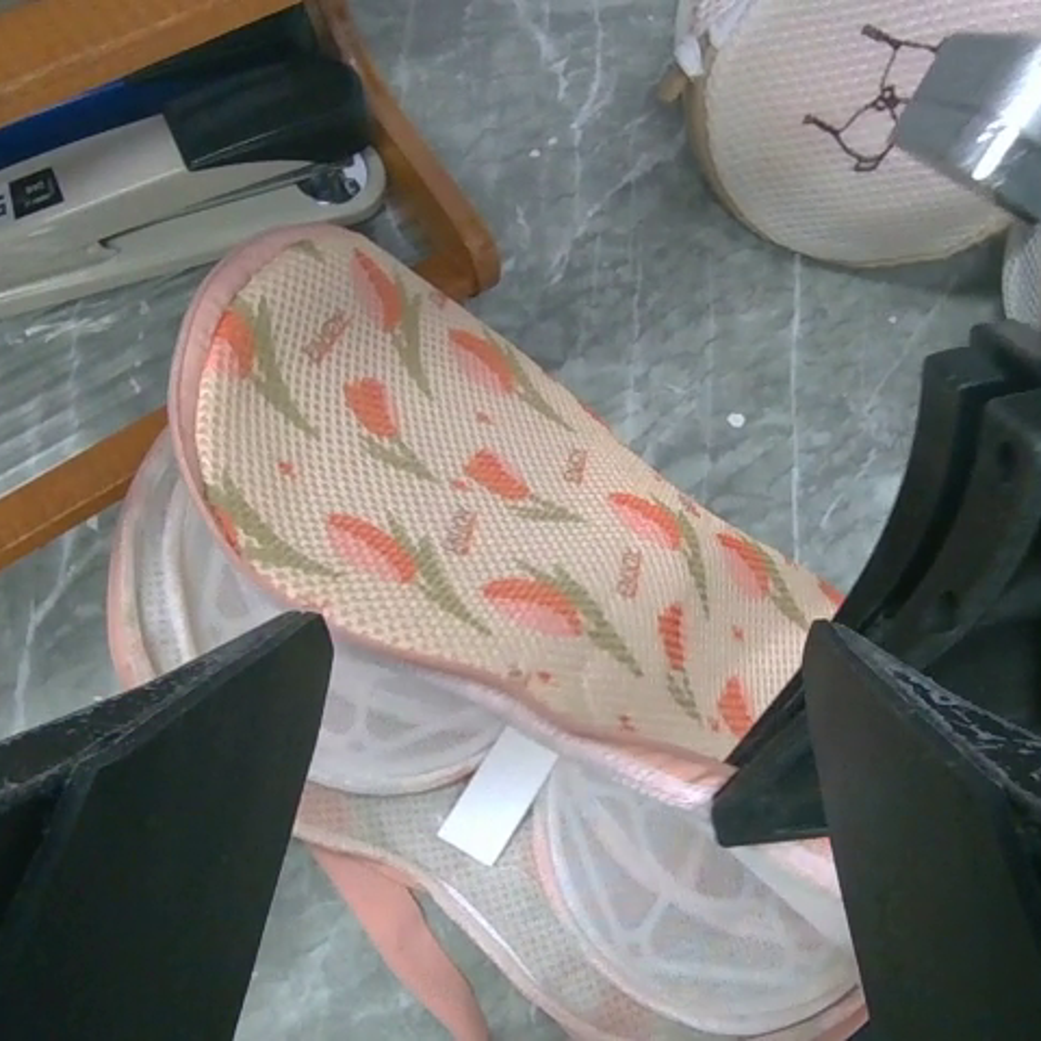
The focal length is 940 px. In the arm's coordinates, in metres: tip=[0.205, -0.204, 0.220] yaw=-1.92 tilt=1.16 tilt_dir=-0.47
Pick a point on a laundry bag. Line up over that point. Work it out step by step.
Laundry bag: at (538, 627)
Going straight down, the gripper lands at: (480, 685)
Offset right in the picture ~ 0.019 m
Offset up in the picture ~ 0.019 m
Picture right, in the arm's axes = (cos(yaw), sin(yaw)) = (cos(-1.92), sin(-1.92)) = (-0.342, -0.940)
Picture up, in the arm's axes = (-sin(yaw), cos(yaw)) = (0.940, -0.342)
Move = offset right * picture right + offset up * picture up = 0.019 * (-0.342, -0.940) + 0.019 * (0.940, -0.342) = (0.011, -0.024) m
Target = tip + move = (0.205, -0.204) + (0.011, -0.024) = (0.216, -0.228) m
Distance to move = sqrt(0.011**2 + (-0.024)**2) = 0.026 m
Lined up to begin with (within 0.02 m)? 0.026 >= 0.02, so no
